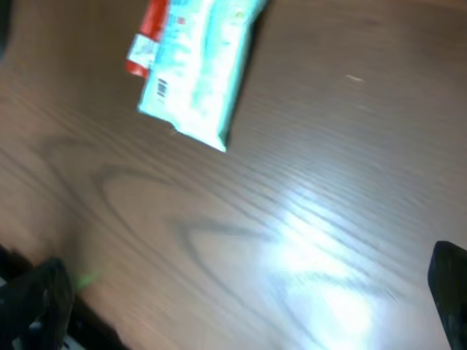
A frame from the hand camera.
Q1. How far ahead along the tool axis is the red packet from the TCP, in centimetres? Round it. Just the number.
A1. 23

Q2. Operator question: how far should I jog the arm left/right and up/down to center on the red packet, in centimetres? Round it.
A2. left 8, then up 3

